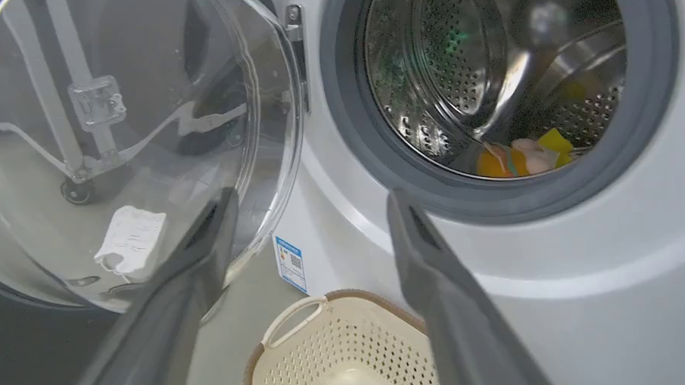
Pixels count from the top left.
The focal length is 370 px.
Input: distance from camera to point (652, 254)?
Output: 33.3 centimetres.
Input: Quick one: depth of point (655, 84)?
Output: 28.3 centimetres.
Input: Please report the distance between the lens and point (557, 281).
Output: 39.9 centimetres.
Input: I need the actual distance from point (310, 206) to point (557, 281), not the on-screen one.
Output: 33.8 centimetres.
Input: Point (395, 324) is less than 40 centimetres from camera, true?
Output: No.
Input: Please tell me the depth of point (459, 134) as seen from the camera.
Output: 79.1 centimetres.
